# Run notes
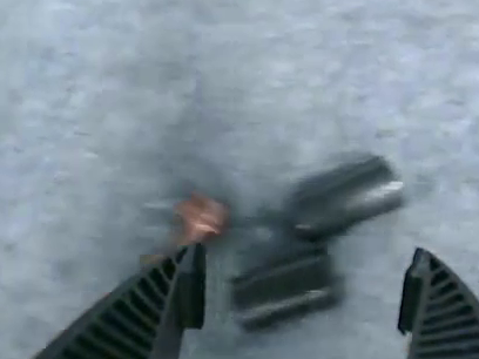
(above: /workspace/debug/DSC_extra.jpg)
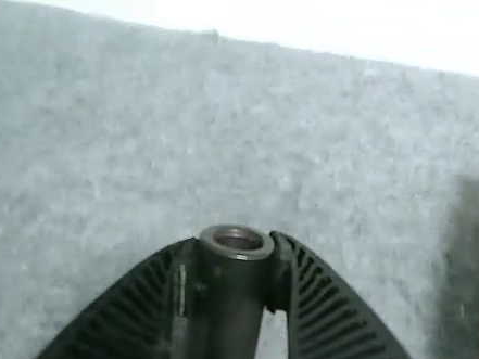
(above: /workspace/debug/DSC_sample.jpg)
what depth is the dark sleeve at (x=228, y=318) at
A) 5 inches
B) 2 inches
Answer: A
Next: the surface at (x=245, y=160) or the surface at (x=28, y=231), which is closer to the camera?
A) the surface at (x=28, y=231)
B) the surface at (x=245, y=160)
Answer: A
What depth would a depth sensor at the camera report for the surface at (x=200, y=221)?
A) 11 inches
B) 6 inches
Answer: A
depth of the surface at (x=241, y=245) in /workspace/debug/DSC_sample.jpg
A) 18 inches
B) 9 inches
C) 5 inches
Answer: C
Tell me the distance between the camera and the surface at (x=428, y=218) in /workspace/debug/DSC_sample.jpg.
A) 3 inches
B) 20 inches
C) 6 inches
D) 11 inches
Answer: D
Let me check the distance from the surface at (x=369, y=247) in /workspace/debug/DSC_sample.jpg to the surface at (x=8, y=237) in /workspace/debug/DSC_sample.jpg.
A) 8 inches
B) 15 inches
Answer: A
